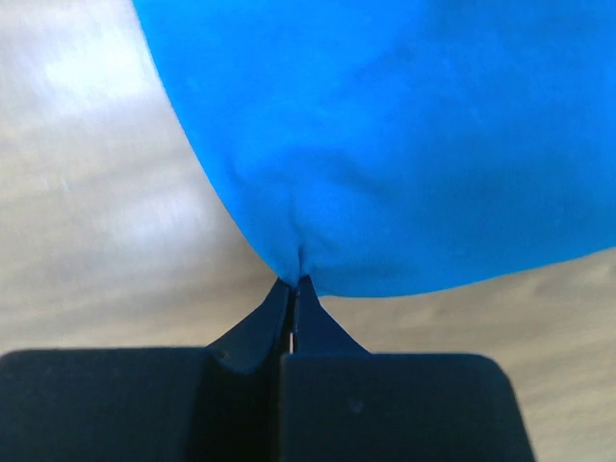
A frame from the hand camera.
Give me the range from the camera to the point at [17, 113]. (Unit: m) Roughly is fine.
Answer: In camera coordinates, the point at [17, 113] has a depth of 0.12 metres.
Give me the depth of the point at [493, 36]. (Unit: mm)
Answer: The distance between the lens and the point at [493, 36] is 116 millimetres.
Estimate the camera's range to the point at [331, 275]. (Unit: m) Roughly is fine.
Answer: The point at [331, 275] has a depth from the camera of 0.15 metres.
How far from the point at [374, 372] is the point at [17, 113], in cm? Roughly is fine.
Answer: distance from the point at [17, 113] to the point at [374, 372] is roughly 14 centimetres
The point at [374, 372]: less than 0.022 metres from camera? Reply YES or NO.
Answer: NO.
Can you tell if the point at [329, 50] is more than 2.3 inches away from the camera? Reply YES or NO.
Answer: YES.
